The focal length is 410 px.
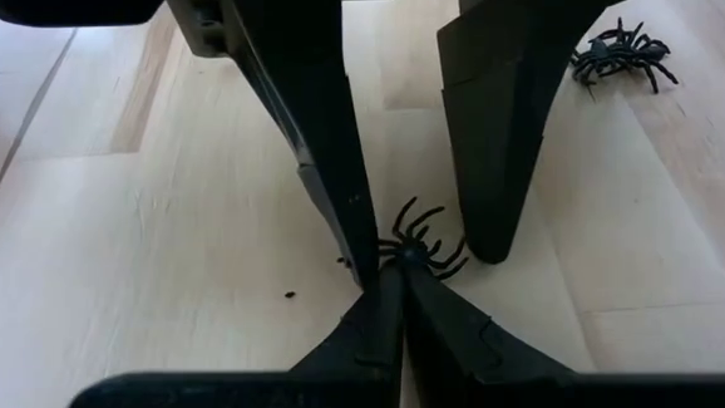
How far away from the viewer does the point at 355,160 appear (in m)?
0.096

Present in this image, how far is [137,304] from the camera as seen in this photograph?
0.360 ft

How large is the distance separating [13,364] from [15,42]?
13.8 cm

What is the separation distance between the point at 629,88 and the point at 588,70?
0.050 feet

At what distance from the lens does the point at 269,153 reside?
0.445ft

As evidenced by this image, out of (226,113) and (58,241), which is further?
(226,113)

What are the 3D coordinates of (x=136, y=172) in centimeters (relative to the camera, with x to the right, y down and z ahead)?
(-7.4, -1.0, 13.3)

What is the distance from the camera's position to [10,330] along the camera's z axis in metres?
0.107

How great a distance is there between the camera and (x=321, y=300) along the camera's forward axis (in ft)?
0.357

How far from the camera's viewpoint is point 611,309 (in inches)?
4.16

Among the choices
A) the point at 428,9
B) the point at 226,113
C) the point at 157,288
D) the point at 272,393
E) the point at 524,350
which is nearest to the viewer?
the point at 272,393

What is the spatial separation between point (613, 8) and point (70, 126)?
0.220 m

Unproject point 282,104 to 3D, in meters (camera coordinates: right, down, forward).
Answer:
(-0.016, -0.020, 0.085)

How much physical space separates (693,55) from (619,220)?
0.290ft

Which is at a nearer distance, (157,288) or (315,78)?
(315,78)

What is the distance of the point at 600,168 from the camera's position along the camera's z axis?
0.424 feet

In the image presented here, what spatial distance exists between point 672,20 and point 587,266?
127 mm

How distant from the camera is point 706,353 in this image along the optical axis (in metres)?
0.099

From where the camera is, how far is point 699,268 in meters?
0.111

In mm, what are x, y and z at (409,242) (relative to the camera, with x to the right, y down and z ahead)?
(14, 11, 117)

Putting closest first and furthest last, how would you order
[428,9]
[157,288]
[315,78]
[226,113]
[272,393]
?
[272,393], [315,78], [157,288], [226,113], [428,9]

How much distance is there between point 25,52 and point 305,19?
0.155 metres

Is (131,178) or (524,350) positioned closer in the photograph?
(524,350)
